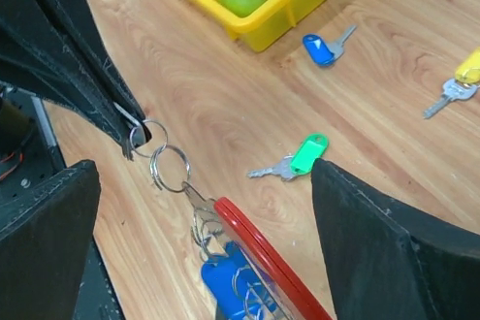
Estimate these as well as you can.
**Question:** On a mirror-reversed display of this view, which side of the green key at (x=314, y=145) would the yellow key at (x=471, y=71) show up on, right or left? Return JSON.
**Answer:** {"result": "left"}

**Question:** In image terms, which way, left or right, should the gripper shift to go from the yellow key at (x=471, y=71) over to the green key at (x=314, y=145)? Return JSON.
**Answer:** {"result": "left"}

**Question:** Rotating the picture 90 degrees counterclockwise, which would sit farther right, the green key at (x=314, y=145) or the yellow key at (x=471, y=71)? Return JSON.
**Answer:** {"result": "the green key"}

